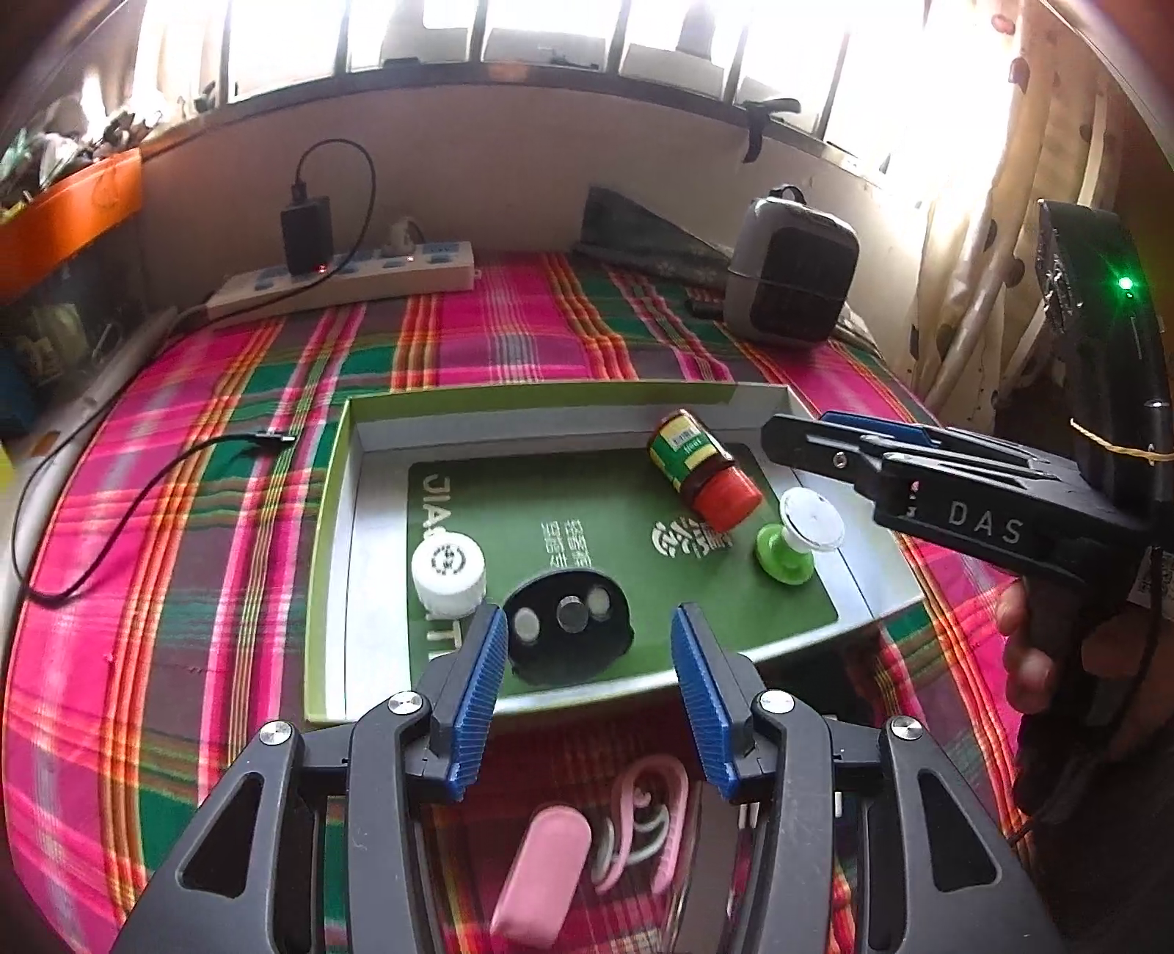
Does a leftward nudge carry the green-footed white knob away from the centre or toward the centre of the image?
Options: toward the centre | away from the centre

toward the centre

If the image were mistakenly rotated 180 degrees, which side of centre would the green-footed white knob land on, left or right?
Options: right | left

left

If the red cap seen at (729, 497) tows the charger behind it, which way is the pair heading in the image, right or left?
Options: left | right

right

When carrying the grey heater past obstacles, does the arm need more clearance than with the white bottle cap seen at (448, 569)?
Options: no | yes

yes

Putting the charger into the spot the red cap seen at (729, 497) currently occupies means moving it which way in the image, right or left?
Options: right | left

right

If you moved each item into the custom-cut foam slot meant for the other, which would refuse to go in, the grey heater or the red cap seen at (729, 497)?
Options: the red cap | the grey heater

the grey heater

